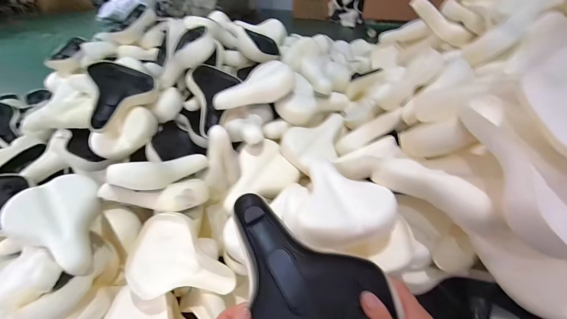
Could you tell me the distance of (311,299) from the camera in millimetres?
297

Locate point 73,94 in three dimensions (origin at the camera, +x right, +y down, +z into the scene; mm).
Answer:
(-752, -233, 947)

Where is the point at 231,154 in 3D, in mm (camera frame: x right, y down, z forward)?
(-167, -15, 841)

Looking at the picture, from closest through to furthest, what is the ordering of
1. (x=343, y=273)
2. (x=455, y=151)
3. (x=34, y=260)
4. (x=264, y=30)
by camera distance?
(x=343, y=273) < (x=455, y=151) < (x=34, y=260) < (x=264, y=30)

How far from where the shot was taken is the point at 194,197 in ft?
2.155

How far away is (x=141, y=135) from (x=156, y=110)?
0.323ft

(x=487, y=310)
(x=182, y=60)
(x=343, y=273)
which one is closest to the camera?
(x=343, y=273)

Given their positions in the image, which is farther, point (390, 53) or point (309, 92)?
point (390, 53)

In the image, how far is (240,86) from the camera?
80.9 cm

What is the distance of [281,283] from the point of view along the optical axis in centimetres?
30.8

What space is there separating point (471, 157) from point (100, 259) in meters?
0.838

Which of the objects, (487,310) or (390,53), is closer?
(487,310)

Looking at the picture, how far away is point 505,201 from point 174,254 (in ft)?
2.062

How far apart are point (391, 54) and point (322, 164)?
918 mm

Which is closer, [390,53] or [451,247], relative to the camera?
[451,247]

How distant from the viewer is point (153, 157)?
2.639ft

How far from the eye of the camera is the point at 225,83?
0.862 metres

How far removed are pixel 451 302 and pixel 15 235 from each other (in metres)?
0.996

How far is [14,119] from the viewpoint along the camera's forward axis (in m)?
1.059

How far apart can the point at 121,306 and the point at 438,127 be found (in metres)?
0.802

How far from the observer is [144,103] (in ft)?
2.693

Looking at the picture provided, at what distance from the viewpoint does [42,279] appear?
52.2 centimetres

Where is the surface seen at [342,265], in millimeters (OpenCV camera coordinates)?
(69, 125, 312)
